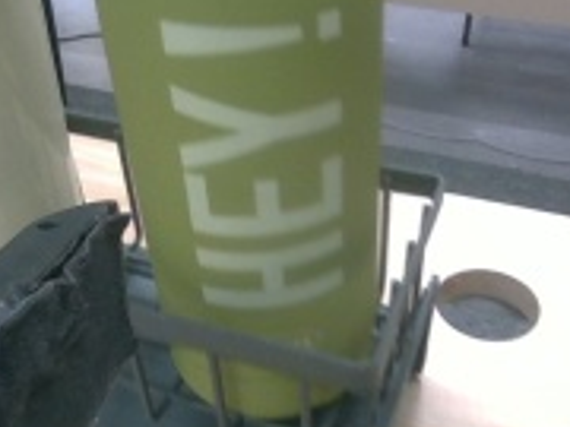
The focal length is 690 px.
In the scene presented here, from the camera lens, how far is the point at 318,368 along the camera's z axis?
0.174m

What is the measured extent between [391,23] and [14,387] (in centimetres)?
236.7

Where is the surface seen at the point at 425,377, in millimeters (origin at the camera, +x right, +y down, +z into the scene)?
(61, 70, 294)

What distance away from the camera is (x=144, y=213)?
0.616 ft

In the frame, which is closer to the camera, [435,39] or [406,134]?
[406,134]

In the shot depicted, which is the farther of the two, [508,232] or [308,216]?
[508,232]

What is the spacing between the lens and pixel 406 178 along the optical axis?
0.237 meters

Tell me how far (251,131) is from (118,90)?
1.41 inches

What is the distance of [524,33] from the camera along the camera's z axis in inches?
87.33

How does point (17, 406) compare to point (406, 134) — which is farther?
point (406, 134)

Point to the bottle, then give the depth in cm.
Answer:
(251, 109), 15.2 cm

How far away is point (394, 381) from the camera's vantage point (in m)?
0.243

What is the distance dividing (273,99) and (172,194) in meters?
0.038

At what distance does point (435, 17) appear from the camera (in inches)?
91.93

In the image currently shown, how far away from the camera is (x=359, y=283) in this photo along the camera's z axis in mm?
197

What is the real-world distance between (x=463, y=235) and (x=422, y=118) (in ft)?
4.789

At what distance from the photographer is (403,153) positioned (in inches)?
65.24

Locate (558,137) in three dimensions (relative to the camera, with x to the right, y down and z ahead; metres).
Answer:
(0.691, -0.191, 1.686)
